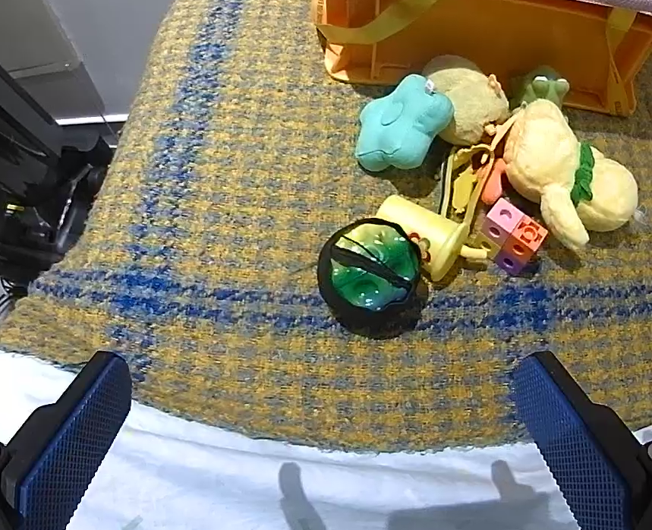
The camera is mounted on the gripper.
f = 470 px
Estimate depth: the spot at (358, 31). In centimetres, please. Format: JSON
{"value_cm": 30.1}
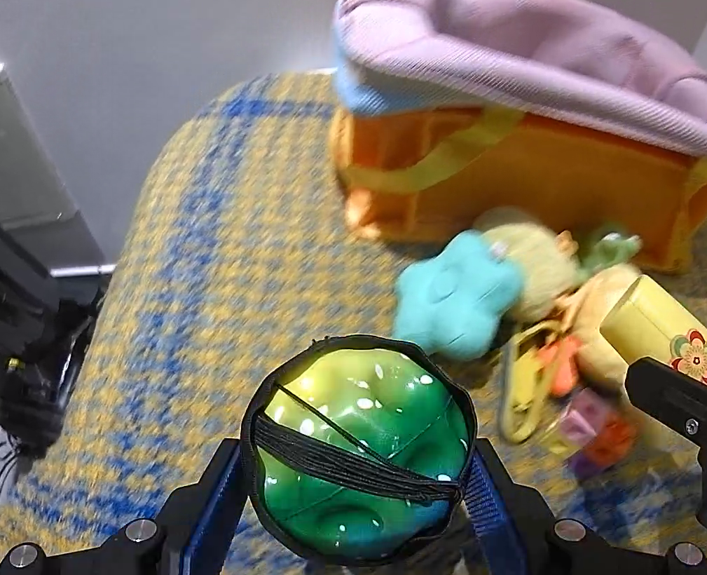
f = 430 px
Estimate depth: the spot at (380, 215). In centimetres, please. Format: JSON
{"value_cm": 29.1}
